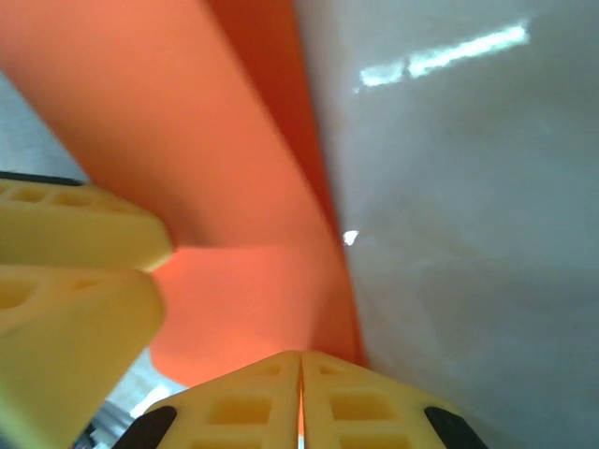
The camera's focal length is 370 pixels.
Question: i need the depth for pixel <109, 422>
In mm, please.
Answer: 270 millimetres

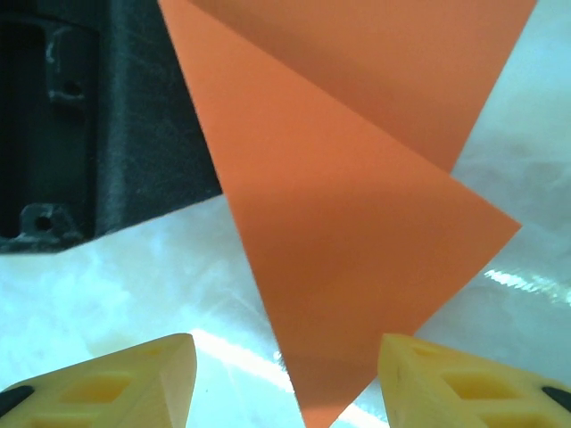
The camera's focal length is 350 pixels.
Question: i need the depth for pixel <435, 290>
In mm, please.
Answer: 100 millimetres

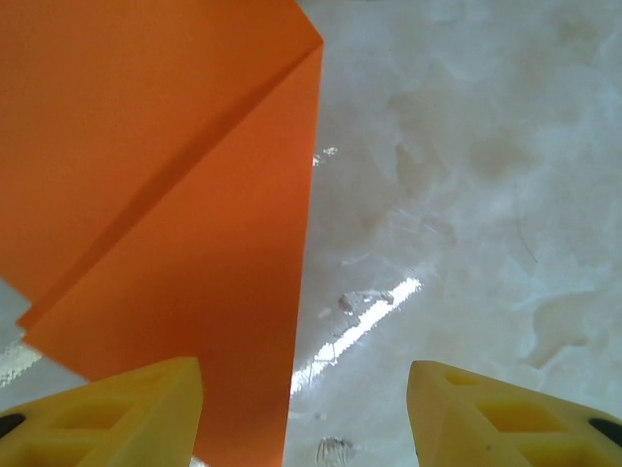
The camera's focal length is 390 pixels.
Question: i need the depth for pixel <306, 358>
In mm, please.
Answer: 141 millimetres

